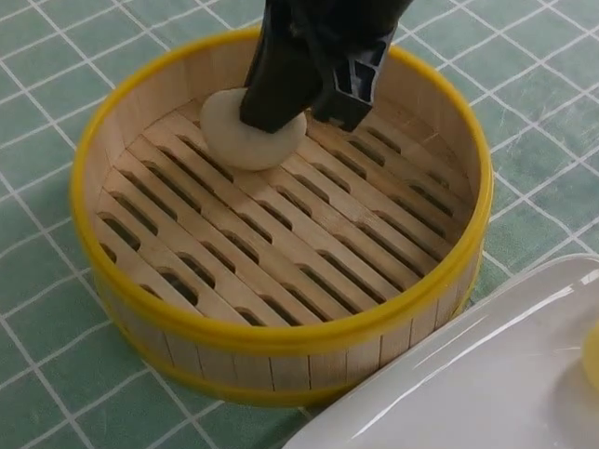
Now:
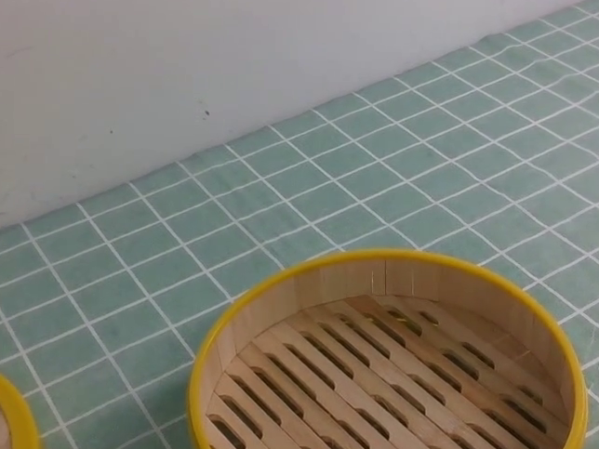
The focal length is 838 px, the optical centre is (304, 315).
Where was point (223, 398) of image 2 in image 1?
[113, 194]
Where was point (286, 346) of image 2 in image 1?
[180, 137]
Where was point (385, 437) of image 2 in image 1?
[288, 228]
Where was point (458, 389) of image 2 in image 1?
[363, 176]
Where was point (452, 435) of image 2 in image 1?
[357, 223]
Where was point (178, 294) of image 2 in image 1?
[57, 86]
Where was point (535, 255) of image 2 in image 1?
[445, 34]
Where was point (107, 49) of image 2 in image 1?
out of view
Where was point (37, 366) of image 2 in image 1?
out of view
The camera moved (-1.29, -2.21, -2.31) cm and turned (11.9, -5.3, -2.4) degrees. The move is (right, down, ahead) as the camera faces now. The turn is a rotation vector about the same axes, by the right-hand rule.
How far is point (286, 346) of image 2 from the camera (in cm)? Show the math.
Match in image 1: (180, 137)
Lens distortion: small
Corrected for the turn = (180, 137) rotated by (-11.9, 5.3, 2.4) degrees = (264, 311)
Parallax in y = 311 − 346 = -35 px
Pixels from centre = 311 − 315 = -4 px
Depth = (focal length × move down − pixels from centre × move ahead) / parallax = (838 × (-2.21) − (-4) × (-2.31)) / (-35) = (-1851.98 − 9.24) / (-35) = -1861.22 / (-35) = 53.2 cm
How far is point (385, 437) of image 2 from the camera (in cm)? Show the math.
Match in image 1: (288, 228)
Lens distortion: small
Corrected for the turn = (288, 228) rotated by (-11.9, 5.3, 2.4) degrees = (366, 404)
Parallax in y = 404 − 437 = -33 px
Pixels from centre = 404 − 315 = 89 px
Depth = (focal length × move down − pixels from centre × move ahead) / parallax = (838 × (-2.21) − 89 × (-2.31)) / (-33) = (-1851.98 − (-205.59)) / (-33) = -1646.39 / (-33) = 49.9 cm
